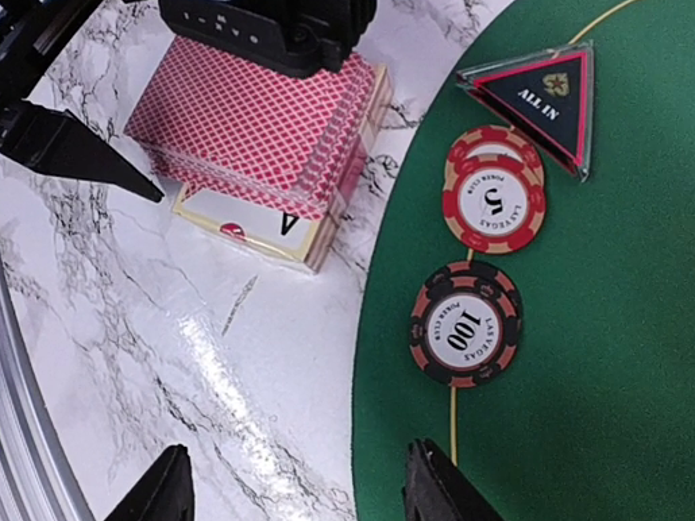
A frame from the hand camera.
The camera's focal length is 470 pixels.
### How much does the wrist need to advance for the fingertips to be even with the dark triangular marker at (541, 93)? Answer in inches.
4.7 inches.

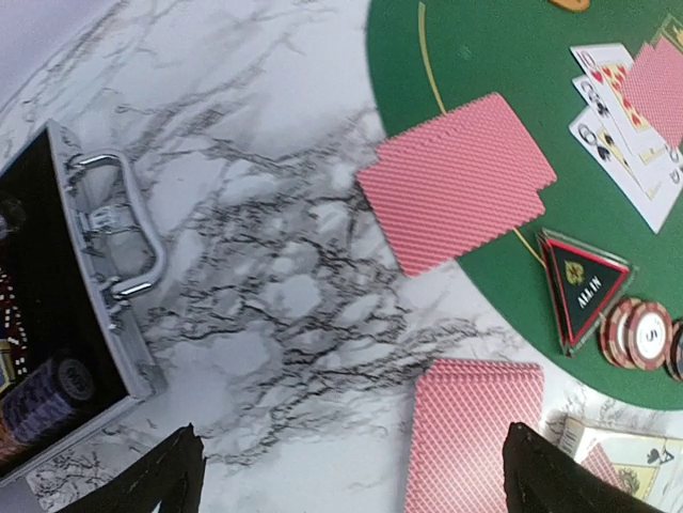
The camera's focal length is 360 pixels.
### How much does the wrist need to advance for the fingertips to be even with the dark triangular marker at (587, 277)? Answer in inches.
3.4 inches.

